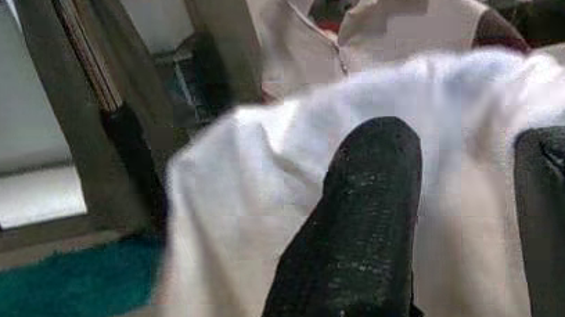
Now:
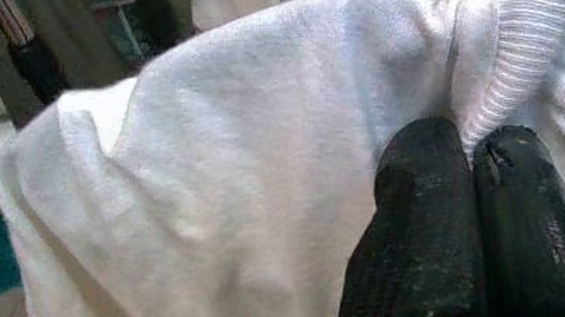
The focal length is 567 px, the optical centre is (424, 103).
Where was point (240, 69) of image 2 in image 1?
hidden
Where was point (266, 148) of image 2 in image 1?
hidden
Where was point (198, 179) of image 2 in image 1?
hidden
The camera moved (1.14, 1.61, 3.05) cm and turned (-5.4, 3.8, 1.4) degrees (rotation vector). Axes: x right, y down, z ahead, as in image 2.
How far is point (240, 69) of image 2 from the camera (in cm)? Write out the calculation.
In image 1: hidden, so can't triangulate
Depth ~ 9.8 cm
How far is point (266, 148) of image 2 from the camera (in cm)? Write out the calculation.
In image 1: hidden, so can't triangulate
Depth ~ 10.1 cm
